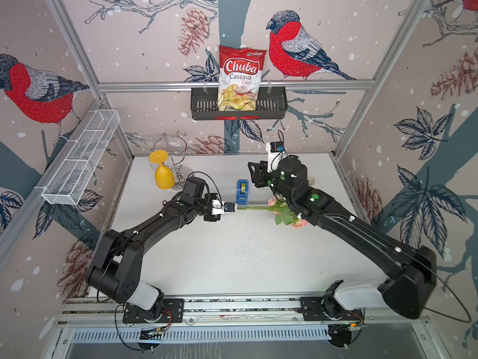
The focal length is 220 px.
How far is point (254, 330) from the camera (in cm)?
71.4
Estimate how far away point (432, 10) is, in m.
0.699
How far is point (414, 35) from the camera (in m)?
0.781
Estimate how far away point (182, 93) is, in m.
1.003
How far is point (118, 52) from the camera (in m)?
0.860
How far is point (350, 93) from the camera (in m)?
1.002
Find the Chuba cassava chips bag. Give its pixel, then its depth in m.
(239, 69), 0.844 m
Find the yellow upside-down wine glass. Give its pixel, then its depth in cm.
(164, 177), 93.9 cm
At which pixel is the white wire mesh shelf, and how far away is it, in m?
(66, 187), 0.707 m
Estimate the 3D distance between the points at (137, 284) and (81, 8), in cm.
90.9
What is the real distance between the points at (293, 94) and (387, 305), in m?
0.842
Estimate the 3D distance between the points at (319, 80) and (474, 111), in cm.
51.6
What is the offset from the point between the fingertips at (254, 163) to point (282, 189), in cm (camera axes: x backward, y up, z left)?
15.4, -7.8, -5.6
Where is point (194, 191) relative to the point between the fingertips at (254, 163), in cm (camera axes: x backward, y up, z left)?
6.4, -9.3, 20.0
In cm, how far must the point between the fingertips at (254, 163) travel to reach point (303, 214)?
26.9
